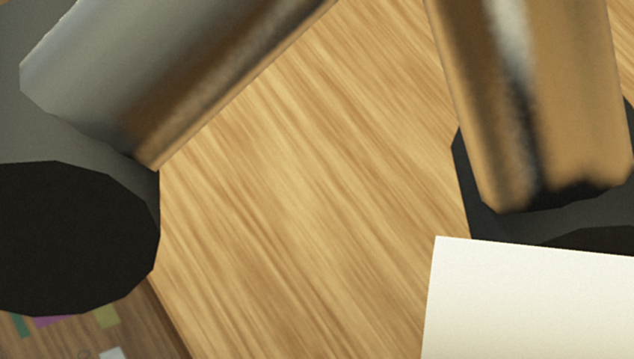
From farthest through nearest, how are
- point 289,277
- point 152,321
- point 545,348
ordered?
1. point 152,321
2. point 289,277
3. point 545,348

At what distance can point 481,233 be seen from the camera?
67.3cm

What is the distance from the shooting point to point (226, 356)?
2.597 feet

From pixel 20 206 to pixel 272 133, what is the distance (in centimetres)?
36.3

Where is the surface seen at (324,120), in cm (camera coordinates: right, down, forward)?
(0.5, -4.0, 93.1)

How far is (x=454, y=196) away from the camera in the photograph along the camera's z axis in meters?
0.880

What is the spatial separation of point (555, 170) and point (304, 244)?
26.2 centimetres

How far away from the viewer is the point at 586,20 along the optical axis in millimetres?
573

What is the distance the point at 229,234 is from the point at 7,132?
0.304m

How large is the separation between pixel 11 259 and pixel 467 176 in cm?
23.4

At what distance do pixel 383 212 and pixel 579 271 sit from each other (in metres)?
0.526

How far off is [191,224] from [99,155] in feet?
0.976

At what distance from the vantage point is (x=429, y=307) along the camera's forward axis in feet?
1.105

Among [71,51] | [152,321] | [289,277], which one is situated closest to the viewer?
[71,51]

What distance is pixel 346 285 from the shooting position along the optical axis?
0.829 m

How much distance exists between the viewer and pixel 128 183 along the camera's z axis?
57.4 centimetres

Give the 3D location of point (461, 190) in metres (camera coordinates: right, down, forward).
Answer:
(0.074, 0.006, 0.707)

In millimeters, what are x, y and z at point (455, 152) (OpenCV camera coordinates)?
(72, -14, 722)

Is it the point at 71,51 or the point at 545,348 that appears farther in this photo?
the point at 71,51

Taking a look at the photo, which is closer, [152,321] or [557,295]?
[557,295]

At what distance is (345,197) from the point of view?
0.880m

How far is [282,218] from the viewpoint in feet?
2.846
